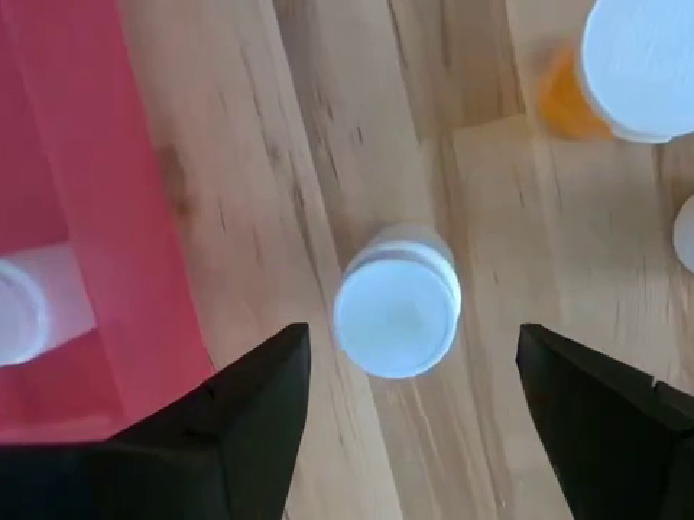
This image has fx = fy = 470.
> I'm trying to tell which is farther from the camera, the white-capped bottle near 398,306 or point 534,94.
The more distant is point 534,94.
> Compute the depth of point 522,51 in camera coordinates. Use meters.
About 0.176 meters from the camera.
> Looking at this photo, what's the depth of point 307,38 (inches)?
About 7.5 inches from the camera.
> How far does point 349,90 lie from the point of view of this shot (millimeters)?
190 millimeters.
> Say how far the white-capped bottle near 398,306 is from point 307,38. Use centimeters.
The distance is about 12.2 centimeters.
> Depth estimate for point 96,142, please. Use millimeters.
It's roughly 166 millimeters from the lens.
